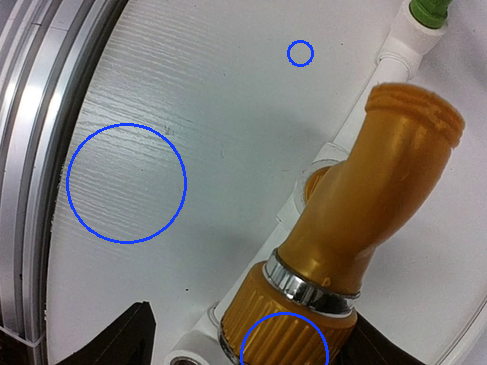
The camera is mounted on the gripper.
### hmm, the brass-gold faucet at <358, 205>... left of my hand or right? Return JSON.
{"estimate": "right"}

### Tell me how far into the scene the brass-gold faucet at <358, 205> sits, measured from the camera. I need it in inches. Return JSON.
{"estimate_in": 2.3}

